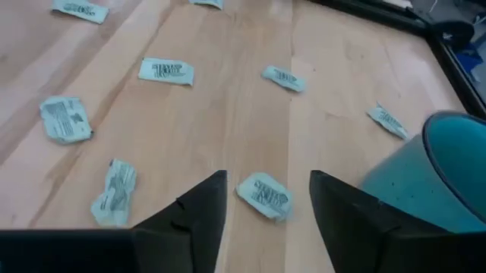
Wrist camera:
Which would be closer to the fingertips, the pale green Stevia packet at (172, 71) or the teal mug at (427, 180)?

the teal mug

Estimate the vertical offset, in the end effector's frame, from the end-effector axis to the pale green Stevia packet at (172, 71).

up: 0.028 m

